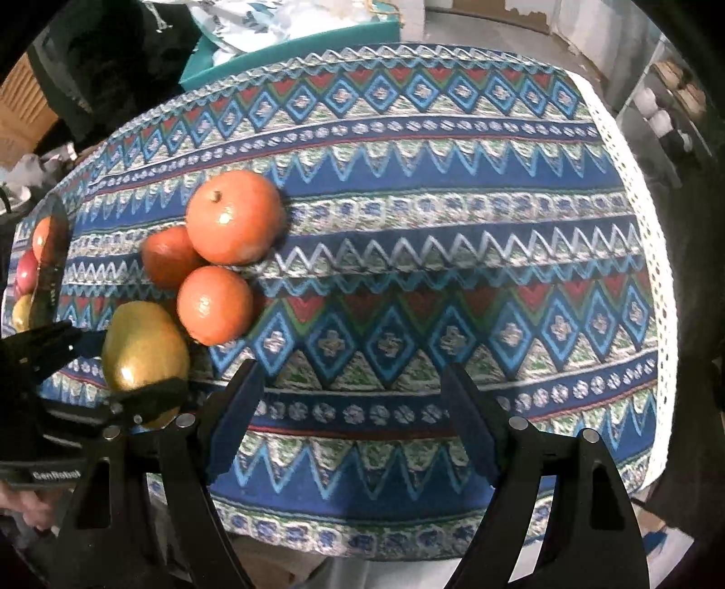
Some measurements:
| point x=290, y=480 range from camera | 127 mm |
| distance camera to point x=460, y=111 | 184 mm |
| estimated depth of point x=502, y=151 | 172 mm |
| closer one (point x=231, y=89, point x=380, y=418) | Point x=380, y=418 |
